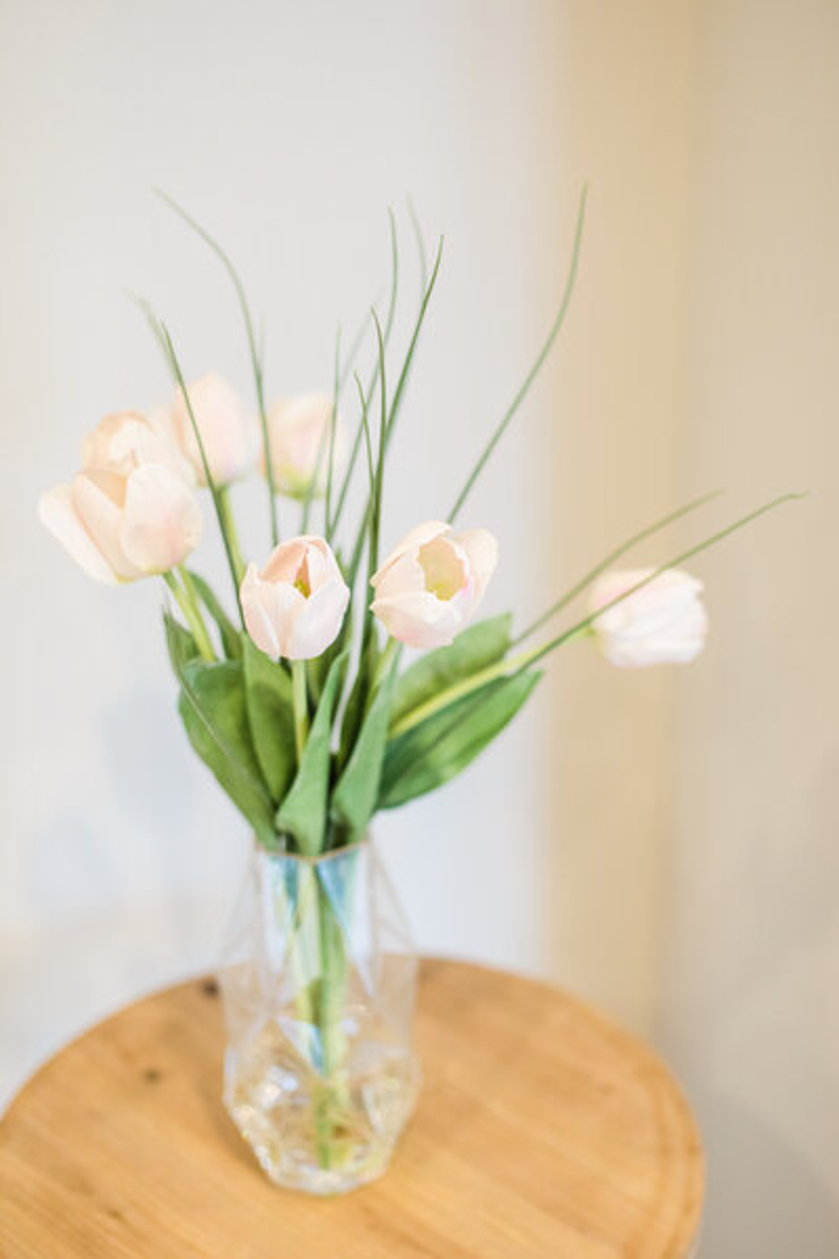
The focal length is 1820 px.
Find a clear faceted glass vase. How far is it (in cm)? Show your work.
Pixel: (321, 1016)
Endpoints: (317, 861), (321, 1192)
Apparent size = sqrt((321 - 317)^2 + (1192 - 861)^2) = 331 px
Real size ≈ 16.6 cm
Distance from the camera = focal length * real size / apparent size = 1820 * 16.6 / 331 = 91.3 cm
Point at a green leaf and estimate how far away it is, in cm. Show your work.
Pixel: (313, 775)
Endpoints: (300, 850), (342, 653)
Apparent size = sqrt((342 - 300)^2 + (850 - 653)^2) = 201 px
Real size ≈ 9.4 cm
Distance from the camera = focal length * real size / apparent size = 1820 * 9.4 / 201 = 85.1 cm
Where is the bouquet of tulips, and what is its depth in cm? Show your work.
Pixel: (334, 672)
Endpoints: (351, 1184), (393, 219)
Apparent size = sqrt((393 - 351)^2 + (1184 - 219)^2) = 966 px
Real size ≈ 45.9 cm
Distance from the camera = focal length * real size / apparent size = 1820 * 45.9 / 966 = 86.5 cm
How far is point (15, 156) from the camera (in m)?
1.010
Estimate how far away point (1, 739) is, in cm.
111.6
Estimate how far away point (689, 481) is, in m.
1.172
